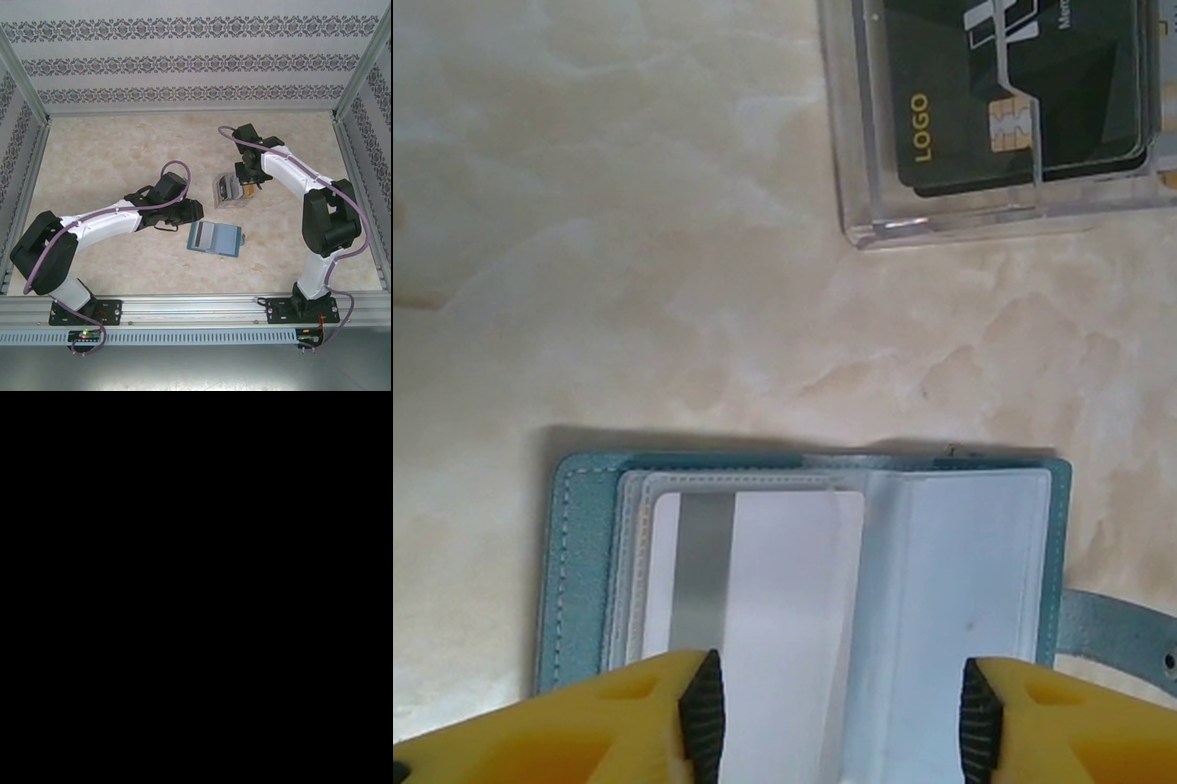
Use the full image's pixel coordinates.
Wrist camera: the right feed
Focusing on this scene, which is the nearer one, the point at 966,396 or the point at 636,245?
the point at 636,245

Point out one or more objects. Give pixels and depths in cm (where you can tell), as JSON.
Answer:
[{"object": "credit cards", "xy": [1022, 65], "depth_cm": 17.7}, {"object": "card holder", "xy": [1003, 592], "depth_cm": 21.1}, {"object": "clear plastic box", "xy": [870, 218]}]

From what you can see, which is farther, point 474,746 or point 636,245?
point 636,245

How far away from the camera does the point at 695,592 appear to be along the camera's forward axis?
158mm

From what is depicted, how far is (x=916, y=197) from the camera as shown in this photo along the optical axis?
7.71 inches

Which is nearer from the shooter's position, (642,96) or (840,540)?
(642,96)

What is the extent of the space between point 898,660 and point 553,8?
16.6cm

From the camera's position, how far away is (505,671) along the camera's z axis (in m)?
0.150

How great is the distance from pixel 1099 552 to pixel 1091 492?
0.023 meters

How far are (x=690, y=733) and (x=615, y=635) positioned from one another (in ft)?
0.261

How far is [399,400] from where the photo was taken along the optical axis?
0.138m

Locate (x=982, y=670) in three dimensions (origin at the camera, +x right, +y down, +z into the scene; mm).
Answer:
(22, 31, 82)

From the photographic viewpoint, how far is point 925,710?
19.8cm

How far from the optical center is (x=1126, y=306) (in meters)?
0.247

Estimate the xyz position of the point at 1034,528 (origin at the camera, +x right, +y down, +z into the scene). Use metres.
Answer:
(0.074, 0.040, 0.216)

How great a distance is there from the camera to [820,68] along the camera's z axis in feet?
0.585

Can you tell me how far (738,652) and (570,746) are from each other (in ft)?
0.318

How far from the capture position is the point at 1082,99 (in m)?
0.173
